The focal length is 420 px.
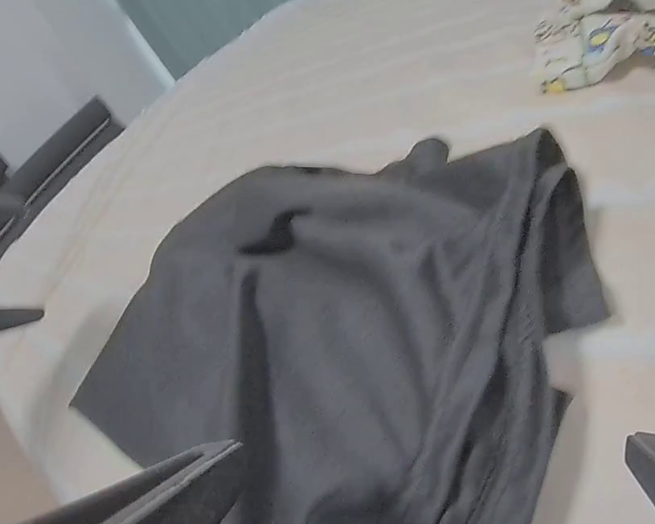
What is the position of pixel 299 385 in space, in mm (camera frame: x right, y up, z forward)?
(-13, -51, 173)

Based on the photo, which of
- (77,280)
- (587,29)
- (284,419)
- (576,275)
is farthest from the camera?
(77,280)

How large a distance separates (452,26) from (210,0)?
2015 mm

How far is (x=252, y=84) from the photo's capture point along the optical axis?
0.682m

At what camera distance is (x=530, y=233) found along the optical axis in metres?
0.141

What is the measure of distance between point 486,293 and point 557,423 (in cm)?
5.0

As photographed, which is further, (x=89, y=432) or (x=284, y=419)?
(x=89, y=432)

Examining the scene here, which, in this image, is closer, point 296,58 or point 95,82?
point 296,58

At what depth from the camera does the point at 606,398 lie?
0.115m

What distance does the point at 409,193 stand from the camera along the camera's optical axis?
0.192 metres

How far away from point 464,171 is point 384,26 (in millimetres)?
461

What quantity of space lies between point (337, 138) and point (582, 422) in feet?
0.977

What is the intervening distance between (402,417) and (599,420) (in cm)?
6.8

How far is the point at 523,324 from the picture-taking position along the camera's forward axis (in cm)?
12.5

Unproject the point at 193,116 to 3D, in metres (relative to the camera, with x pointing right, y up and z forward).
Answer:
(-0.260, 0.268, 0.763)

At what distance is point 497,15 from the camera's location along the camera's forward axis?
369 millimetres

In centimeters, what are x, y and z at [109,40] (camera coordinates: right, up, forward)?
(-136.1, 127.8, 224.6)

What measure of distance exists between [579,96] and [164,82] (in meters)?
2.808

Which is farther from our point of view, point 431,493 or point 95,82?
point 95,82

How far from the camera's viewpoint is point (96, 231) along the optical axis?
1.938 feet

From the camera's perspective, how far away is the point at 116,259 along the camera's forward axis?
0.461 meters

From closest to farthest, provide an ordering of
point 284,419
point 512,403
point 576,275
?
point 512,403 < point 576,275 < point 284,419

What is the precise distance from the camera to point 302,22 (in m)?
0.915
